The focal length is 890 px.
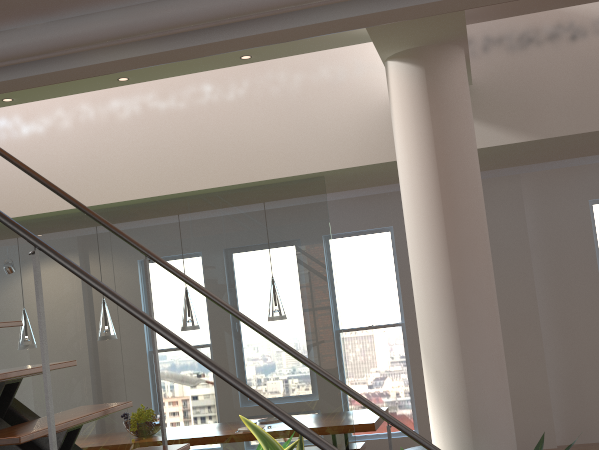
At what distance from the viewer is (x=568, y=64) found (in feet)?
13.7

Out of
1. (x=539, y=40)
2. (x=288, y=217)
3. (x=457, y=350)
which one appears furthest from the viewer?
(x=288, y=217)

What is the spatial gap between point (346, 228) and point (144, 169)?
187 inches

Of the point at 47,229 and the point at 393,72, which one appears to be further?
the point at 47,229

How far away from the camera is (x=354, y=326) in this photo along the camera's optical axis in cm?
920

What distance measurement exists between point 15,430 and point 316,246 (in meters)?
2.21

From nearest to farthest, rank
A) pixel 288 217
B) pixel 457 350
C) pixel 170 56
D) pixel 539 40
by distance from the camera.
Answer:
pixel 170 56, pixel 457 350, pixel 539 40, pixel 288 217

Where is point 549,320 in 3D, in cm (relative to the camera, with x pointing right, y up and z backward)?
(245, -94, -867)

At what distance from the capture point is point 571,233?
8.69 m

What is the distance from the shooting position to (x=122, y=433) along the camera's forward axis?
468 cm

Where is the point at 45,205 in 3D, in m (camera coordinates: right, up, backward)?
(-1.35, 0.10, -4.70)

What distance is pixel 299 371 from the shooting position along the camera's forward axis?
4501mm

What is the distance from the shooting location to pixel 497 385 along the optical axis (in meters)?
3.40

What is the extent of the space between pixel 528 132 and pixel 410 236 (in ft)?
3.40

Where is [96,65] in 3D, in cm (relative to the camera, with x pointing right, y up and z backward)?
(-51, 40, -223)

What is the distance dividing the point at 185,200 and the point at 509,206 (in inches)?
189

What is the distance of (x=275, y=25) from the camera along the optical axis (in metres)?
2.13

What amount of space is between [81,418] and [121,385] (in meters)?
1.98

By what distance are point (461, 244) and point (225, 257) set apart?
158 centimetres

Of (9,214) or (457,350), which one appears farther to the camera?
(9,214)

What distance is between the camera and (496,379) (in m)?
3.41

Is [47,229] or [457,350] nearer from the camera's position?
[457,350]

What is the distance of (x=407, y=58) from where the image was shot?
3521 mm
